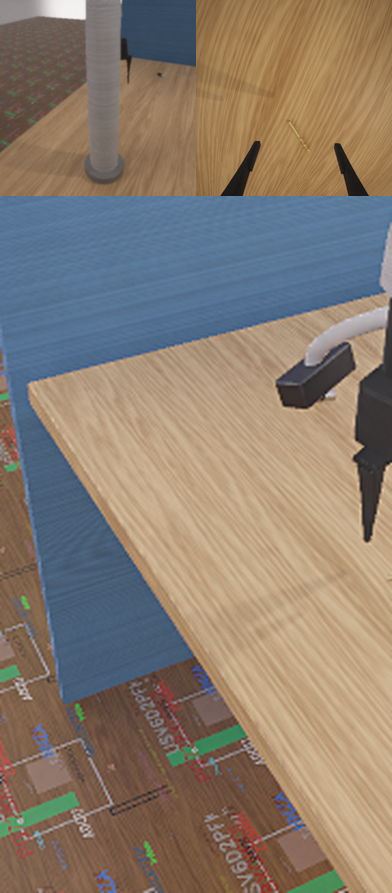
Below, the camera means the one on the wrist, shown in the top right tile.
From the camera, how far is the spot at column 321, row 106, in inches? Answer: 6.8 in
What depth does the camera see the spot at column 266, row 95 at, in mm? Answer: 163 mm
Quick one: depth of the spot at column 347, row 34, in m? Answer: 0.147 m
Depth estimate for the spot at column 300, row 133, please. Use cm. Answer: 18.3 cm
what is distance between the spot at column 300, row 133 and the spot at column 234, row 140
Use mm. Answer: 93 mm
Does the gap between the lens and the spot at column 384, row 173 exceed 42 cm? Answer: no
